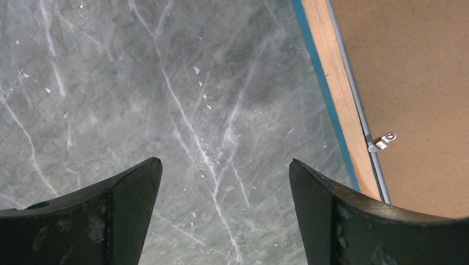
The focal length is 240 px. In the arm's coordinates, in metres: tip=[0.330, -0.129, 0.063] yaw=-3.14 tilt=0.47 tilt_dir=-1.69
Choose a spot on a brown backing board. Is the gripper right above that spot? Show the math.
Brown backing board: pixel (406, 35)
Where the gripper would land: (222, 128)
Error right in the picture ~ 0.132 m
Error up in the picture ~ 0.074 m
Picture right, in the arm's axes = (cos(yaw), sin(yaw)) = (cos(-3.14), sin(-3.14)) = (-1.000, -0.002)
Picture up, in the arm's axes = (-sin(yaw), cos(yaw)) = (0.002, -1.000)
Move = error right * picture right + error up * picture up = 0.132 * (-1.000, -0.002) + 0.074 * (0.002, -1.000) = (-0.132, -0.074) m
Target = tip + move = (0.330, -0.129) + (-0.132, -0.074) = (0.198, -0.203) m
Length of the move = sqrt((-0.132)**2 + (-0.074)**2) = 0.151 m
Lined up (within 0.02 m)? 0.151 >= 0.02, so no
